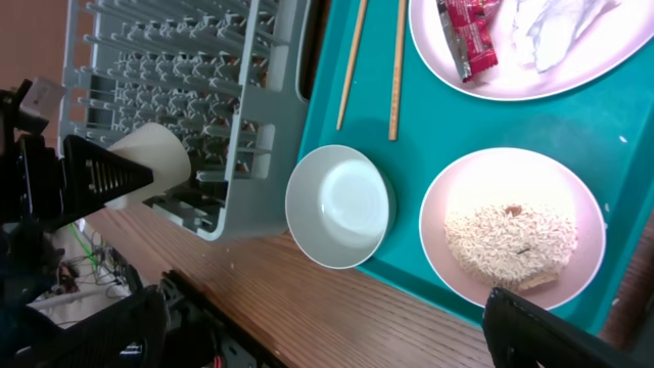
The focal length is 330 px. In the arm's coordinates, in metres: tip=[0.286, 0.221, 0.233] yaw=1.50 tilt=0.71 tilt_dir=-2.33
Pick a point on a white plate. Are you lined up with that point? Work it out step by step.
White plate: at (620, 31)
Where the gripper would land, going straight down: (469, 223)
Gap right in the picture ≈ 0.094 m
Gap up in the picture ≈ 0.138 m
Picture right, in the arm's axes = (cos(yaw), sin(yaw)) = (cos(1.50), sin(1.50)) = (0.071, 0.997)
Picture up, in the arm's axes = (-sin(yaw), cos(yaw)) = (-0.997, 0.071)
Move = gap right · picture right + gap up · picture up = 0.094 · (0.071, 0.997) + 0.138 · (-0.997, 0.071) = (-0.131, 0.104) m
Goal = tip + move = (0.286, 0.221) + (-0.131, 0.104) = (0.155, 0.325) m
Distance to move = √((-0.131)² + 0.104²) = 0.167 m
Lined up (within 0.02 m)? 0.167 ≥ 0.02, so no
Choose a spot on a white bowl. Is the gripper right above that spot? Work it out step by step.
White bowl: at (339, 190)
Where the gripper would land, going straight down: (469, 223)
Gap right in the picture ≈ -0.137 m
Gap up in the picture ≈ 0.024 m
Picture right, in the arm's axes = (cos(yaw), sin(yaw)) = (cos(1.50), sin(1.50)) = (0.071, 0.997)
Picture up, in the arm's axes = (-sin(yaw), cos(yaw)) = (-0.997, 0.071)
Move = gap right · picture right + gap up · picture up = -0.137 · (0.071, 0.997) + 0.024 · (-0.997, 0.071) = (-0.034, -0.135) m
Goal = tip + move = (0.286, 0.221) + (-0.034, -0.135) = (0.252, 0.086) m
Distance to move = √((-0.034)² + (-0.135)²) = 0.139 m
Lined up (within 0.02 m)? 0.139 ≥ 0.02, so no
